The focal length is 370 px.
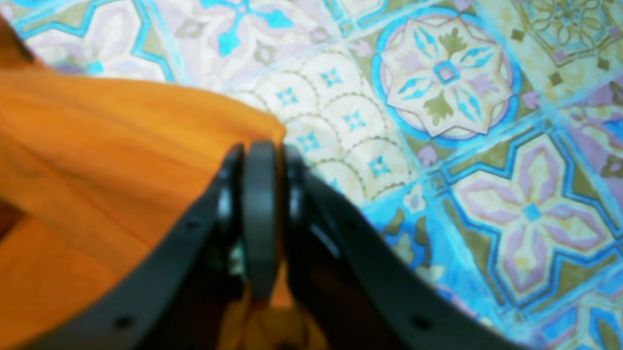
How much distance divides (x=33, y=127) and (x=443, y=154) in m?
0.202

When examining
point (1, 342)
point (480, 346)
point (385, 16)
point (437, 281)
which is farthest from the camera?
point (385, 16)

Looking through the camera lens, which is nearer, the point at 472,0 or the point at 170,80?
the point at 170,80

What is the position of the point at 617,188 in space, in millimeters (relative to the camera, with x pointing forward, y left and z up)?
(228, -170, -8)

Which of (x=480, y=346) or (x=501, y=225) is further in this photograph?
(x=501, y=225)

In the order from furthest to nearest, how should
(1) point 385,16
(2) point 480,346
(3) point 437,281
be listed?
(1) point 385,16 > (3) point 437,281 > (2) point 480,346

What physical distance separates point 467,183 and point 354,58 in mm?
95

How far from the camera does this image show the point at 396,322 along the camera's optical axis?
59 mm

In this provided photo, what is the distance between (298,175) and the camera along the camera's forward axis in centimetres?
10.3

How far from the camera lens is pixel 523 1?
0.853ft

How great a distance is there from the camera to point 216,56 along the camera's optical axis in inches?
8.34

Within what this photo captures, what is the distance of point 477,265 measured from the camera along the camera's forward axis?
0.200m

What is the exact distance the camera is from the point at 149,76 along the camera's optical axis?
0.202 metres

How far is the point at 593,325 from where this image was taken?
0.201m

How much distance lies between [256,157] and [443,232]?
0.135 m

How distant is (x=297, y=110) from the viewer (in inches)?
8.29

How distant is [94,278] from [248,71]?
0.134 meters

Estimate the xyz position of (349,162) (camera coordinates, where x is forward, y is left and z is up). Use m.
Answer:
(0.207, -0.020, 0.006)

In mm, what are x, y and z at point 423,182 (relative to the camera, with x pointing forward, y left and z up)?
(210, -60, -4)

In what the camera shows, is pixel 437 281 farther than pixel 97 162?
Yes

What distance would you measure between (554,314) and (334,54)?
0.180m

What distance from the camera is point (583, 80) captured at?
24.8cm

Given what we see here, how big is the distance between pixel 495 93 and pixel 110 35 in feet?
0.739
